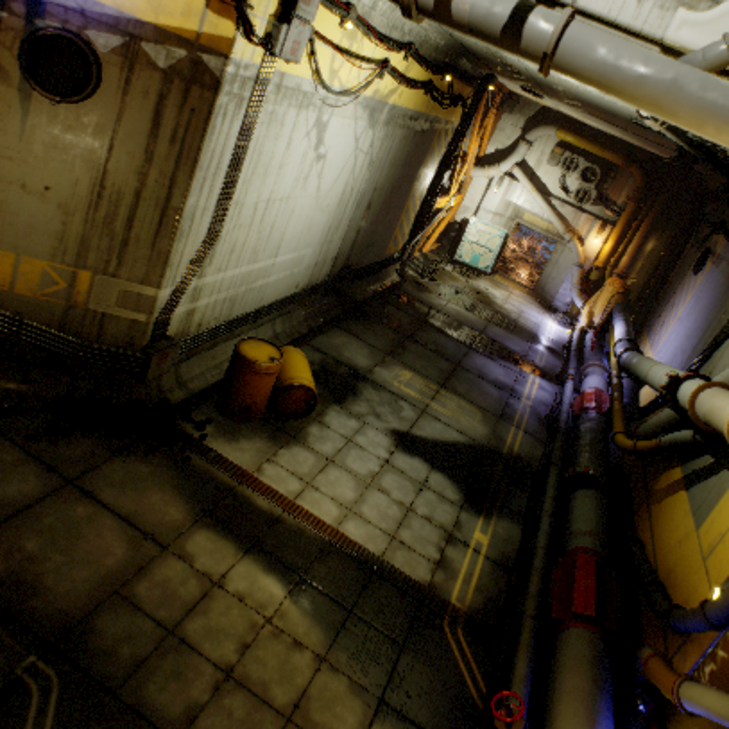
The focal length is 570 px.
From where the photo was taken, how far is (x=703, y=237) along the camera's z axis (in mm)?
16027

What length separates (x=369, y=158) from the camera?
1222 cm

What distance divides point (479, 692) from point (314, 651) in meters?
2.06

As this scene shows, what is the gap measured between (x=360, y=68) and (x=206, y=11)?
140 inches

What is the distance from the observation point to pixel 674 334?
558 inches

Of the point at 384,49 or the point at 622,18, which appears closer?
the point at 622,18

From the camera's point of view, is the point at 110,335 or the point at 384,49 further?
the point at 384,49

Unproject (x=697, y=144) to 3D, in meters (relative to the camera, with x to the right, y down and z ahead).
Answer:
(6.17, -4.07, 9.63)

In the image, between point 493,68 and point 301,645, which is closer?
point 301,645

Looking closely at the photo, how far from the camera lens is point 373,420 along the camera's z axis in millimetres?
11366

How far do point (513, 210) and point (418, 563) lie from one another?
1788 cm

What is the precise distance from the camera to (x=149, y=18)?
639 centimetres

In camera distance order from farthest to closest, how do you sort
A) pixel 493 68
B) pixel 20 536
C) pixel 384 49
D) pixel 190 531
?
pixel 493 68
pixel 384 49
pixel 190 531
pixel 20 536

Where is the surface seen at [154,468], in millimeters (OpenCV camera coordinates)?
(-2819, 1337, 8430)

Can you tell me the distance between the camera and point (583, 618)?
782 cm

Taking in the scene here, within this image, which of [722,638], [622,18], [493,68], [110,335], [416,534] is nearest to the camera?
[622,18]

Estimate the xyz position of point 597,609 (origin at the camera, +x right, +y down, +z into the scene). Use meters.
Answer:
(3.16, 3.23, 8.00)

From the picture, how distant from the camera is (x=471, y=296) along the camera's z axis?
66.9ft

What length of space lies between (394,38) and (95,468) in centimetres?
875

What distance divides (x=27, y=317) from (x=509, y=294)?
1782 centimetres

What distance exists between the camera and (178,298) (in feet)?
28.5

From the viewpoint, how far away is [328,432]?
10.5 meters

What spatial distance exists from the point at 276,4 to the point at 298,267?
226 inches
